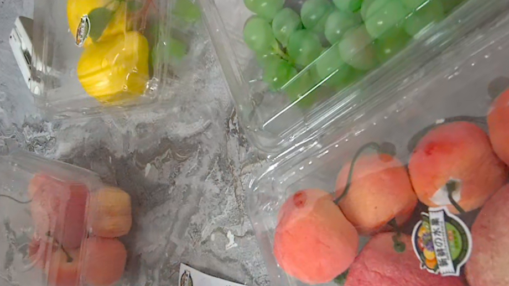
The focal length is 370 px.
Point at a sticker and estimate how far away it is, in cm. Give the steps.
Position in the image: (441, 237)
Edge pixels: (426, 269), (456, 216)
Apparent span = √((456 - 426)² + (269 - 216)²) = 61 px
True span ≈ 2.2 cm
Distance = focal length × true span / apparent span = 370 × 2.2 / 61 = 13.3 cm
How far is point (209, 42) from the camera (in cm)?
32.5
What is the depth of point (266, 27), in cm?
22.8
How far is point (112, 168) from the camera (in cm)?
40.0
